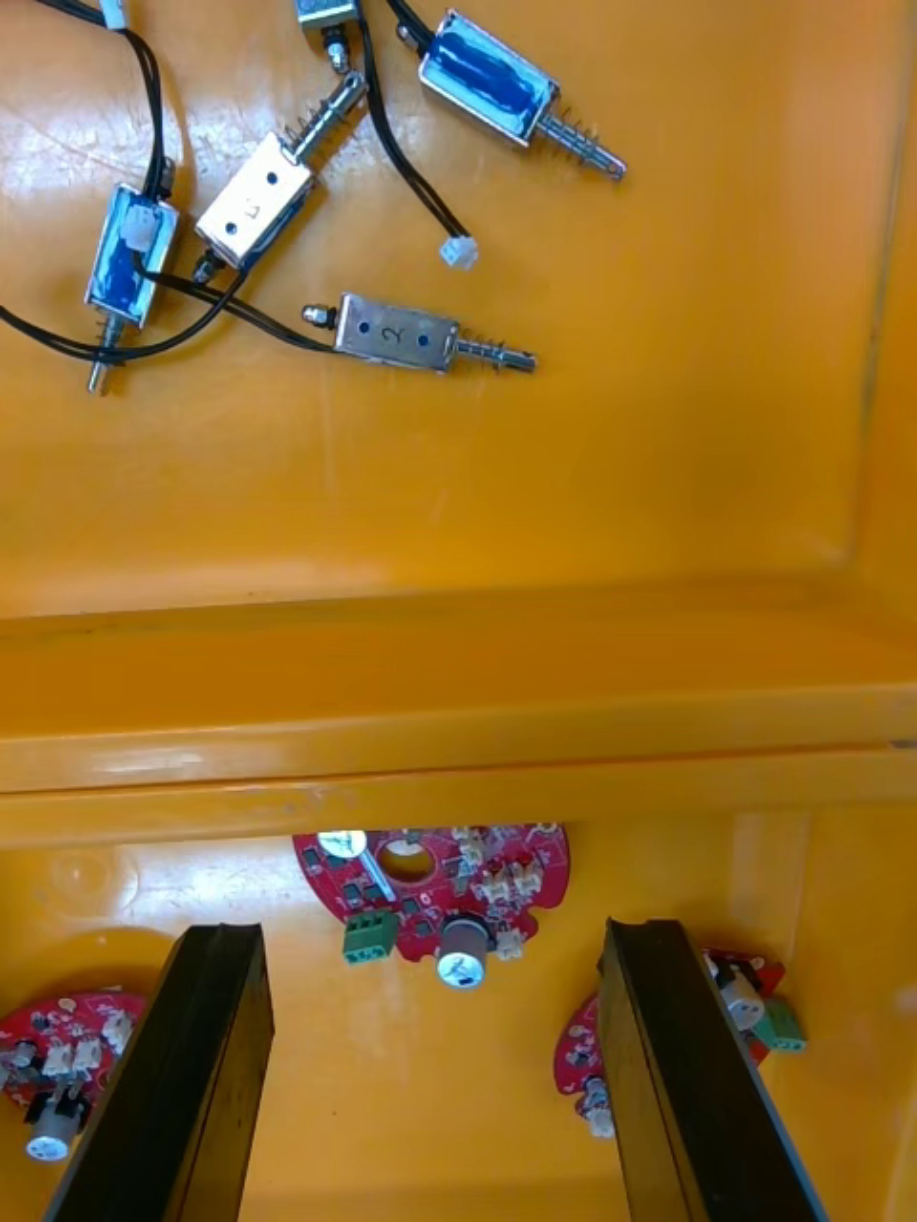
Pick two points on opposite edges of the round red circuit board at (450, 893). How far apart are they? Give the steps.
Actual size: about 8.4 cm
Edges: (320, 899), (564, 888)
Size in pixels = sqrt((564 - 320)^2 + (899 - 888)^2) = 244 px
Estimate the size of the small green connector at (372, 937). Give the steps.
Actual size: about 1.7 cm
Edges: (344, 937), (396, 937)
Size in pixels = 396 - 344 = 52 px
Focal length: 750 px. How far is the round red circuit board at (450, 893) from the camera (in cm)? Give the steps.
Distance from the camera = focal length * actual size / size in pixels = 750 * 8.4 / 244 = 25.8 cm
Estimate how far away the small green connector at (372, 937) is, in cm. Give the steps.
Distance from the camera = focal length * actual size / size in pixels = 750 * 1.7 / 52 = 24.5 cm
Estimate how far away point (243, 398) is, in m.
0.21
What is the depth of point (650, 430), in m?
0.21
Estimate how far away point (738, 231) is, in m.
0.20
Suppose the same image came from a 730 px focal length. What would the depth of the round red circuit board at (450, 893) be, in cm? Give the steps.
Distance from the camera = focal length * actual size / size in pixels = 730 * 8.4 / 244 = 25.1 cm
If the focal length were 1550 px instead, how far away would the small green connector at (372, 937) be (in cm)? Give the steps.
Distance from the camera = focal length * actual size / size in pixels = 1550 * 1.7 / 52 = 50.7 cm
